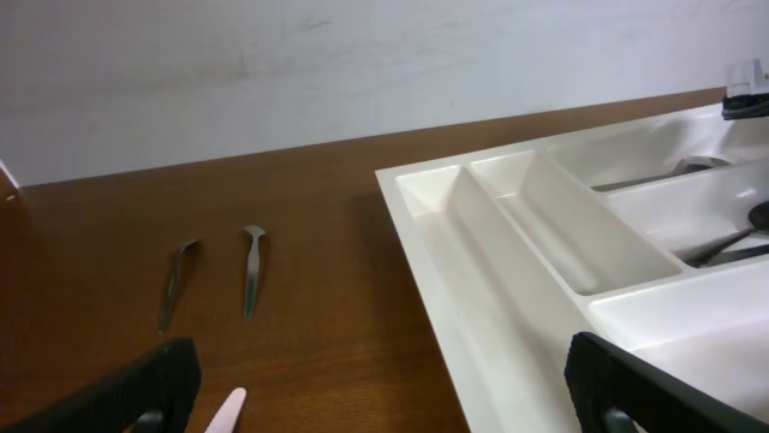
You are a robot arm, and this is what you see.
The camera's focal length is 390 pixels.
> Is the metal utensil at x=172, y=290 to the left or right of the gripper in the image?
left
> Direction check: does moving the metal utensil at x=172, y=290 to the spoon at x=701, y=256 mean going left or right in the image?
right
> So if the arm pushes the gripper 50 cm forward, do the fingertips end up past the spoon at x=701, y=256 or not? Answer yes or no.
Yes
